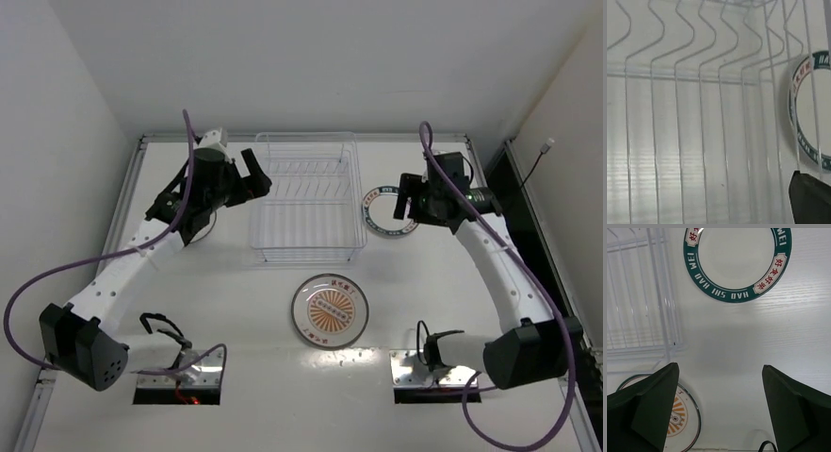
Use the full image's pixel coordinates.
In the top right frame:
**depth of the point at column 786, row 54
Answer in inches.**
22.5 in.

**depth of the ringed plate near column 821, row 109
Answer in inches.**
23.2 in.

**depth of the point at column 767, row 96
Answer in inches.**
21.2 in.

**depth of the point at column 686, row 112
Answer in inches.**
18.4 in.

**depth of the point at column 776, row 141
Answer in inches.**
21.0 in.

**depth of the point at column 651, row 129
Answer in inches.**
17.3 in.

